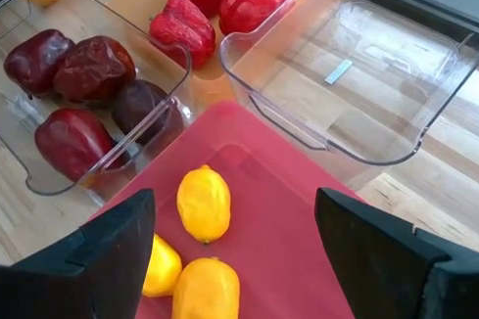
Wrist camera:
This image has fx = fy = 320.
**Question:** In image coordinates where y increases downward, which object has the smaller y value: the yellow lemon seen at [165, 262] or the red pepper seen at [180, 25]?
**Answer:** The red pepper

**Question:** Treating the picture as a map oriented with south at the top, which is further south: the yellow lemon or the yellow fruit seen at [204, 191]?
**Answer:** The yellow fruit

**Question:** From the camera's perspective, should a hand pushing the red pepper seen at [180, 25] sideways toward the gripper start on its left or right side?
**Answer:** Left

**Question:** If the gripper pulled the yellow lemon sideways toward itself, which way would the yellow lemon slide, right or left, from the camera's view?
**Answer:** Right

